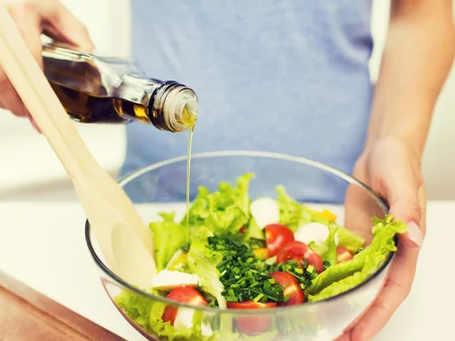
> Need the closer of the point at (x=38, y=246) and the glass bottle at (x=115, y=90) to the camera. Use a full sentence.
Depth-wise, of the point at (x=38, y=246) and the glass bottle at (x=115, y=90), the nearer is the glass bottle at (x=115, y=90).
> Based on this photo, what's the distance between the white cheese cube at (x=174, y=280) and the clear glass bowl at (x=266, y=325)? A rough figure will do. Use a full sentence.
In the real scene, the white cheese cube at (x=174, y=280) and the clear glass bowl at (x=266, y=325) are separated by 11 centimeters, point to point.
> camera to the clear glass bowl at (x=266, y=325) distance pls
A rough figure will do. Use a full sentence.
Along the camera's viewing axis, the clear glass bowl at (x=266, y=325) is 61 centimeters out.
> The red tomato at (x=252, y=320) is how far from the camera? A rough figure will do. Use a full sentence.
From the lens, the red tomato at (x=252, y=320) is about 60 centimeters away.
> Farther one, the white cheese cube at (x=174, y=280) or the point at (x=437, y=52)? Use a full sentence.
Comparing how far the white cheese cube at (x=174, y=280) and the point at (x=437, y=52) are from the camera, the farther is the point at (x=437, y=52).
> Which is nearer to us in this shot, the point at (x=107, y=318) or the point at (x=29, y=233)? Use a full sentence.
In the comparison between the point at (x=107, y=318) and the point at (x=29, y=233), the closer to the camera is the point at (x=107, y=318).
